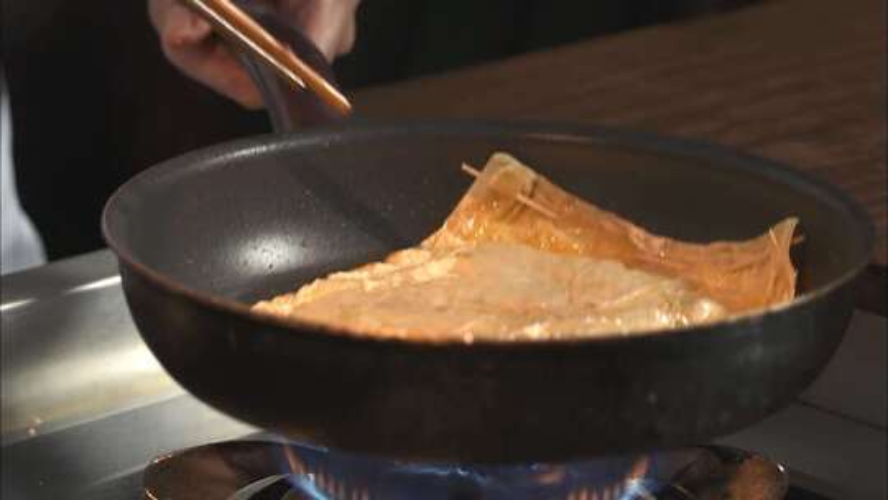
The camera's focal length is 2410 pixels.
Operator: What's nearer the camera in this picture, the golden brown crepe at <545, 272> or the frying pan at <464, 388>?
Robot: The frying pan
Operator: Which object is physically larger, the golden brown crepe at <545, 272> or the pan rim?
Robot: The pan rim
